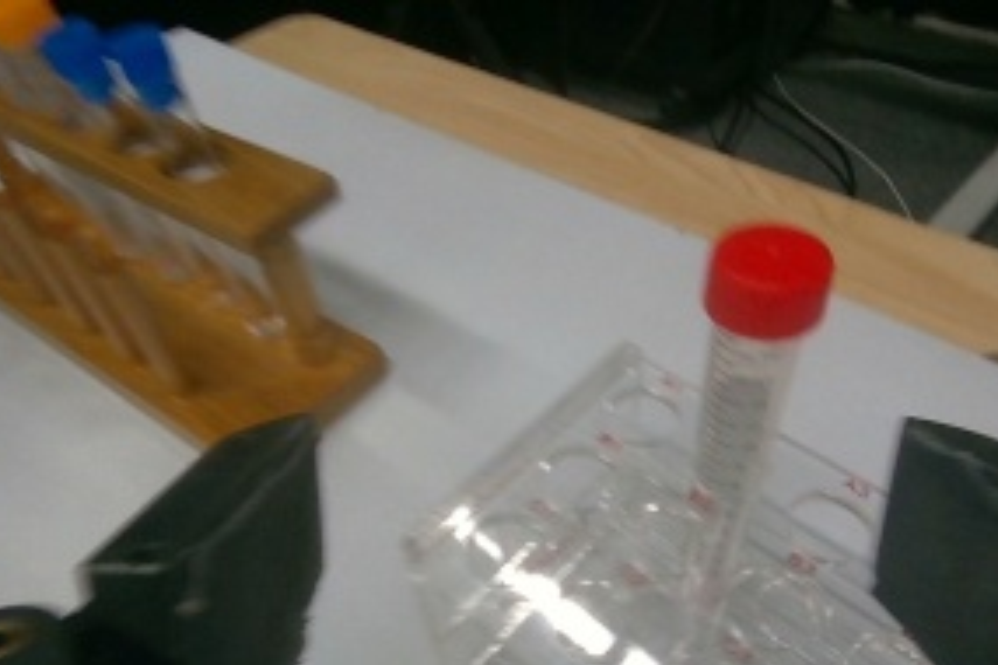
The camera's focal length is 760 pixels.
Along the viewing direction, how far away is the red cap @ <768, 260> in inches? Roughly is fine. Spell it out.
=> Five inches.
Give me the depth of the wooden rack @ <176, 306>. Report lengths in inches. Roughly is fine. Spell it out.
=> Twelve inches.
